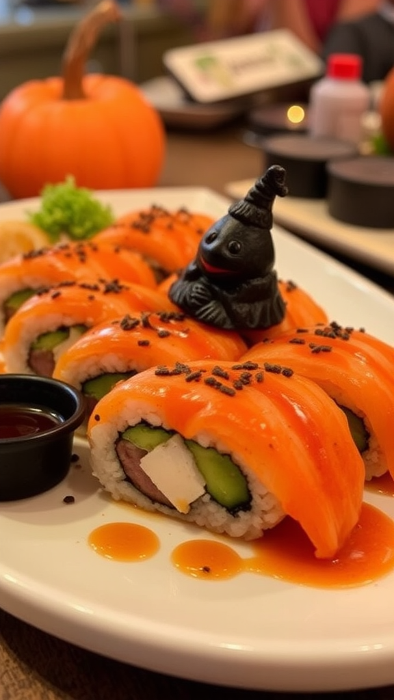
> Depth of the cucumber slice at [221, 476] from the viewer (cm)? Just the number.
30.9
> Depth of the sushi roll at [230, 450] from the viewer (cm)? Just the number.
30.3
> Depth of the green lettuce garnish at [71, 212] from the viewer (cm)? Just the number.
49.0
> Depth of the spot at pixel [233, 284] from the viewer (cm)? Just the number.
35.1
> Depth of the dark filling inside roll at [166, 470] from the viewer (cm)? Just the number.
31.4
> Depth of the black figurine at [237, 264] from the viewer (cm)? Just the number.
34.5
